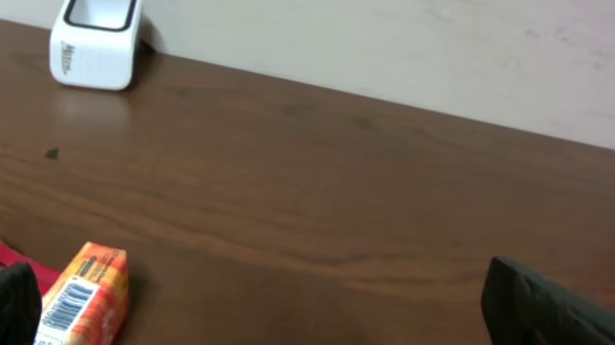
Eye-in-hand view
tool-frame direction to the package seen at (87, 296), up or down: Down.
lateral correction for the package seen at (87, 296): Left.
